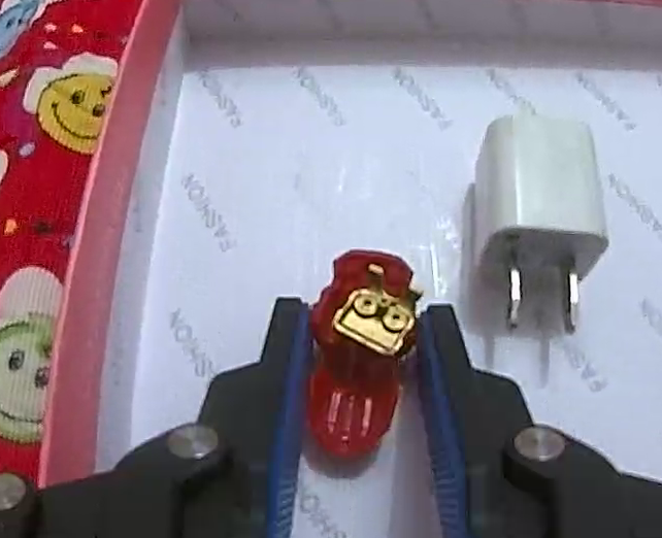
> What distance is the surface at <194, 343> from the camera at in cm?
13.2 cm or so.
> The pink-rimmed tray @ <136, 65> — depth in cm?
Looks like 13.2 cm.
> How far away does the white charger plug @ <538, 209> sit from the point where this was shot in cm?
The camera is 11.7 cm from the white charger plug @ <538, 209>.
